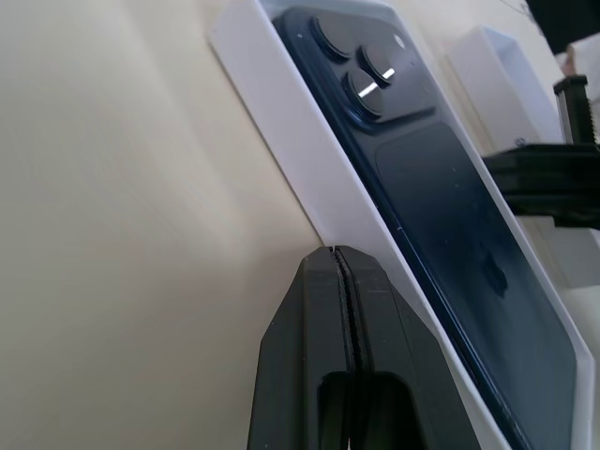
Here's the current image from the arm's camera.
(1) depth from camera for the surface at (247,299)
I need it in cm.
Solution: 9.1 cm
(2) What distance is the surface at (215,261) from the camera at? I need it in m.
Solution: 0.089 m
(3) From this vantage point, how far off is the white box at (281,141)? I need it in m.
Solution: 0.105 m
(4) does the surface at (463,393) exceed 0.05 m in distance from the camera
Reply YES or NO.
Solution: YES
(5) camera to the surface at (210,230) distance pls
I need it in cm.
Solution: 9.1 cm
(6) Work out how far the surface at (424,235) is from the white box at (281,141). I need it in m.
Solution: 0.048 m
